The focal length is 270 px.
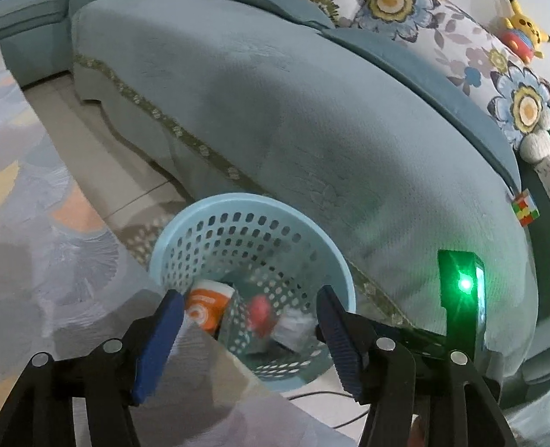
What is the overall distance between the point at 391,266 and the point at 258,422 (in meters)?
0.376

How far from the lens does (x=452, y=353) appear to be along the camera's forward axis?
70 millimetres

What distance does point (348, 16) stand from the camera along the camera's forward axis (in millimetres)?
688

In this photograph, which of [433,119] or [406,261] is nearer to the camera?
[406,261]

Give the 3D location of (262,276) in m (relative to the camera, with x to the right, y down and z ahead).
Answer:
(-0.024, 0.101, 0.502)

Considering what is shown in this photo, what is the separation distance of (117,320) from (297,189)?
0.368 meters

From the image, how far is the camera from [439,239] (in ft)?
1.113

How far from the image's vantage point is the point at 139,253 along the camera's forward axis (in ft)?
1.776

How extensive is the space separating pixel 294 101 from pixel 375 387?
36.7 centimetres

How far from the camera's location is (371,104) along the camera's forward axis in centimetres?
37.1

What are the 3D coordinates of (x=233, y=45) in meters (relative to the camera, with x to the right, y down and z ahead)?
(-0.064, -0.302, 0.372)

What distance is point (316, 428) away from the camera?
106 mm

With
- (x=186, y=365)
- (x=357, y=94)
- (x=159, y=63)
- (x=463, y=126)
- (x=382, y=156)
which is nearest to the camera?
(x=186, y=365)

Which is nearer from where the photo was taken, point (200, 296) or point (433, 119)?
point (200, 296)

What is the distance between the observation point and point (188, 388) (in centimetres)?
9.9

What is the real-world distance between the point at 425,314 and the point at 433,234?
0.174 metres

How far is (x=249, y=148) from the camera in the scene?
0.440 m

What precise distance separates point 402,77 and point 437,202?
1.327 ft

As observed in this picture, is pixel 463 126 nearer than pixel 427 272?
No

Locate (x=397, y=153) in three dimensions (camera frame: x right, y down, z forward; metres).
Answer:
(0.171, -0.095, 0.330)

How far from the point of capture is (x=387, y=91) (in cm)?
43.9

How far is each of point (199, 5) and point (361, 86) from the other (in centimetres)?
47.1

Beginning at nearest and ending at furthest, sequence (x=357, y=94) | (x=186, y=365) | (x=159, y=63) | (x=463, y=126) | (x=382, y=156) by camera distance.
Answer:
(x=186, y=365) → (x=382, y=156) → (x=357, y=94) → (x=159, y=63) → (x=463, y=126)
